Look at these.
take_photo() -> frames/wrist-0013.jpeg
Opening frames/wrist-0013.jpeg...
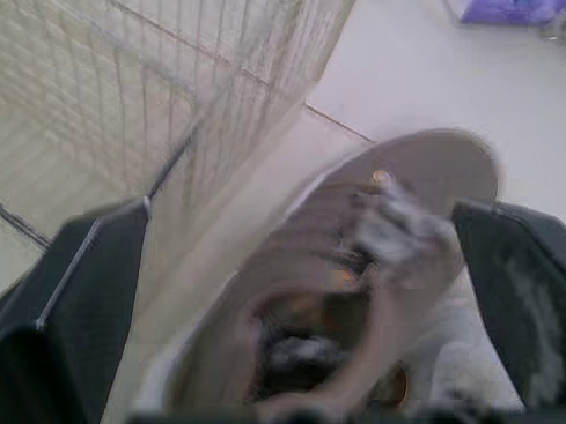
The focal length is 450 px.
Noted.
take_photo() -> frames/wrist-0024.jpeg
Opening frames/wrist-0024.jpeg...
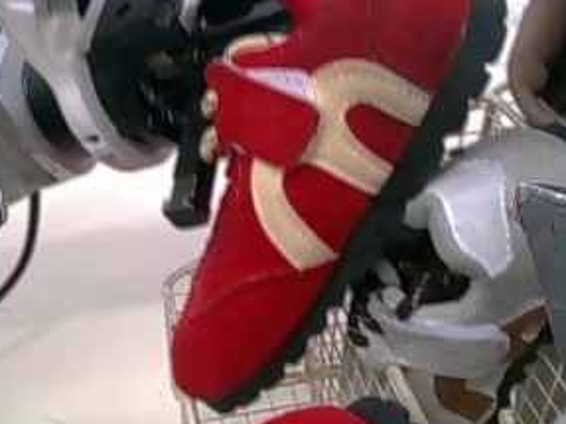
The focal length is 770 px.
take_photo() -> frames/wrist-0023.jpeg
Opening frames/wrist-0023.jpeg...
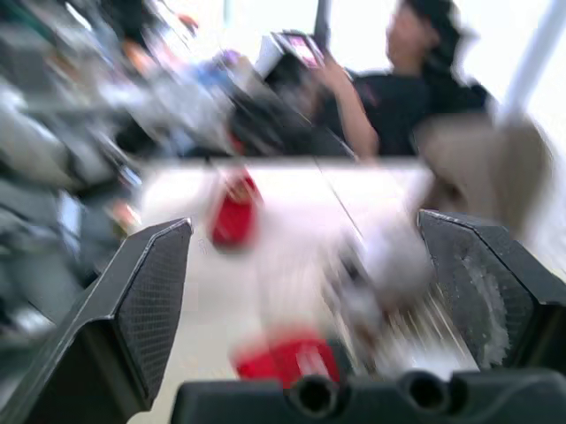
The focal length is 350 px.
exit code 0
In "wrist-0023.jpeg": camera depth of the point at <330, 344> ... 0.223 m
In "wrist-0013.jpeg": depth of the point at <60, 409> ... 0.067 m
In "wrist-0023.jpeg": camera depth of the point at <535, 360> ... 0.062 m
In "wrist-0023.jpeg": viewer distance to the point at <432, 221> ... 0.099 m
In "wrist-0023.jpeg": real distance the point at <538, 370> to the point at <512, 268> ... 0.020 m
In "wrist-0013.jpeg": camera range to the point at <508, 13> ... 0.436 m
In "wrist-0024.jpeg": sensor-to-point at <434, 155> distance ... 0.208 m
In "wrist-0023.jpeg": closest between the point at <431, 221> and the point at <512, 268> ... the point at <512, 268>
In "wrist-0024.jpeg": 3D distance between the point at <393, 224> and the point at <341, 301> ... 0.028 m
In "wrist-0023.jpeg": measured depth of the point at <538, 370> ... 0.052 m
